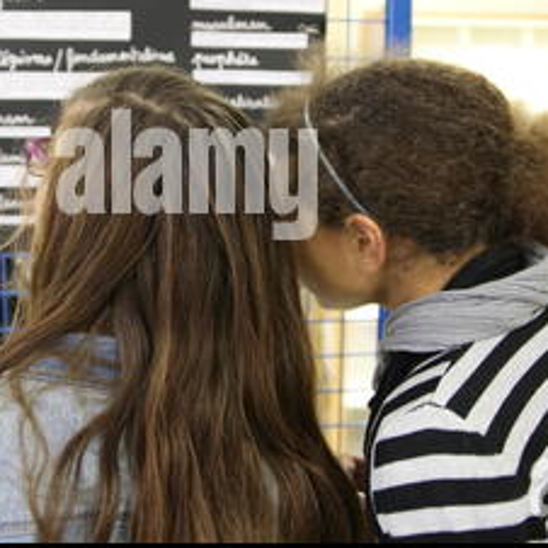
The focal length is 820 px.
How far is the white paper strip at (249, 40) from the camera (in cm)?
141.7
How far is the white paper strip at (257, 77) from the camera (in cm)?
142.1
